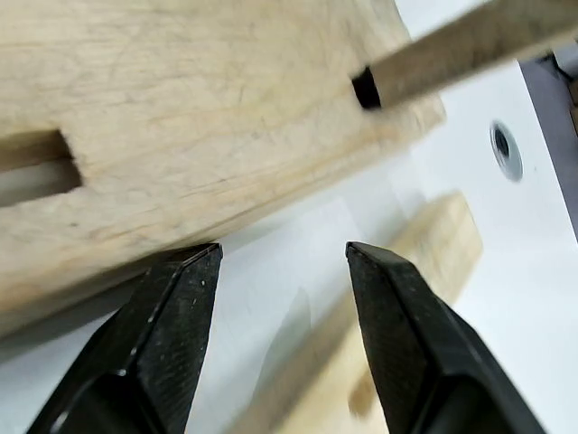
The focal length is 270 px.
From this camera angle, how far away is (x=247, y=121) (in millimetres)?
87

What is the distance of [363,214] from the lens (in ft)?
0.505

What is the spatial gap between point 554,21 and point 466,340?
0.321 ft

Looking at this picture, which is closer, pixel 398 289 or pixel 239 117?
pixel 398 289

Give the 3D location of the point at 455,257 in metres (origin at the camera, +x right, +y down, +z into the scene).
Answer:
(0.094, 0.013, 0.152)

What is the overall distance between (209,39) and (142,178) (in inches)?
2.02

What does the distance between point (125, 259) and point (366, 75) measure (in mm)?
113

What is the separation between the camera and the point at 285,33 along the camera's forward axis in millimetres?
103

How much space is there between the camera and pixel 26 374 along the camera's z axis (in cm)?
7.0

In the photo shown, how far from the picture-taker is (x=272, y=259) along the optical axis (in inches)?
4.67

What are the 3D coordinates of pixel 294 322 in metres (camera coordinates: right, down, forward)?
(0.004, 0.038, 0.119)

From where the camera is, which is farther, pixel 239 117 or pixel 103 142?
pixel 239 117

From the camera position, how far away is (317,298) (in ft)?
0.418

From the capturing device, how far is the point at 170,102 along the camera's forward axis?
2.99 inches

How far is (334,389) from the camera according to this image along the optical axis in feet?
0.329

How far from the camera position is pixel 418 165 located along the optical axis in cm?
19.2

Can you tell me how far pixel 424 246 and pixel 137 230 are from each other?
131 millimetres

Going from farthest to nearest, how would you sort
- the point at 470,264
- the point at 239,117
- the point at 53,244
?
the point at 470,264
the point at 239,117
the point at 53,244

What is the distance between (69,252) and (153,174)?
0.084ft

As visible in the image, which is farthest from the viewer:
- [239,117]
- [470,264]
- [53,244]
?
[470,264]

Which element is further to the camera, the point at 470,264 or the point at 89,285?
the point at 470,264

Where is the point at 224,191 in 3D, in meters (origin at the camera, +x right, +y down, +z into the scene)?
(-0.018, -0.012, 0.080)

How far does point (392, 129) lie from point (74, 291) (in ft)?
0.460
